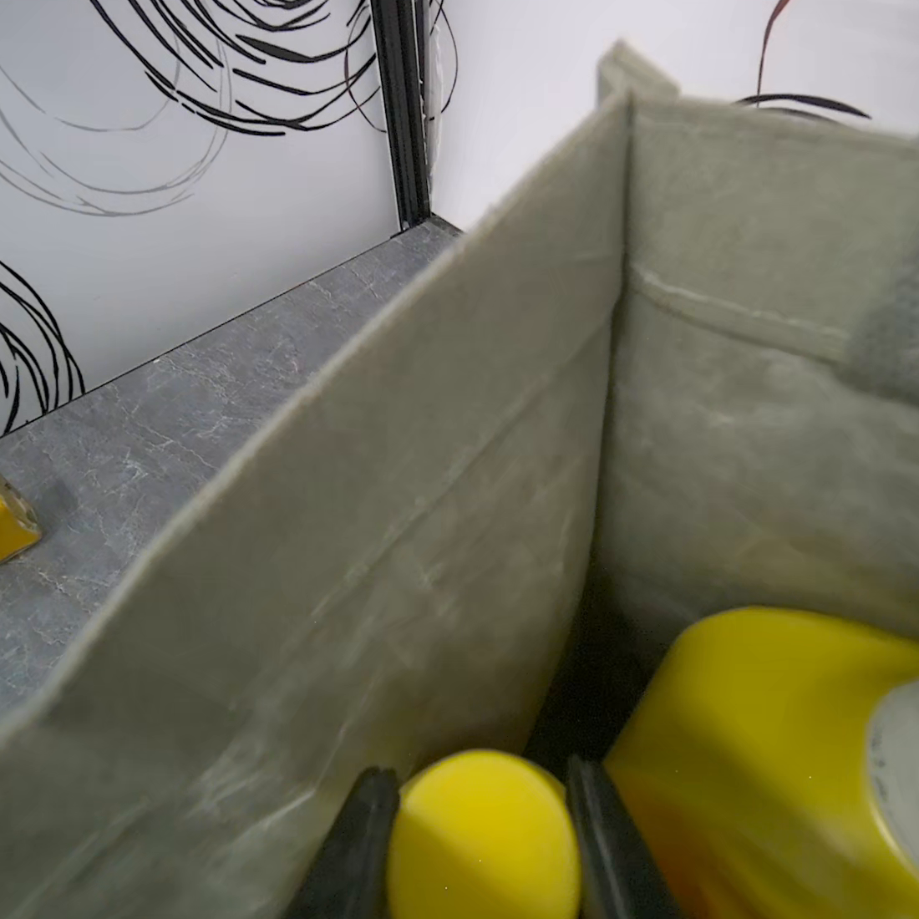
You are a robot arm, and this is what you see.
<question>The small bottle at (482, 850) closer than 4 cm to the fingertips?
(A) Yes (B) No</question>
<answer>(A) Yes</answer>
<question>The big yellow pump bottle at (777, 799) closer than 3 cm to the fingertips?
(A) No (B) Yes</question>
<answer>(A) No</answer>
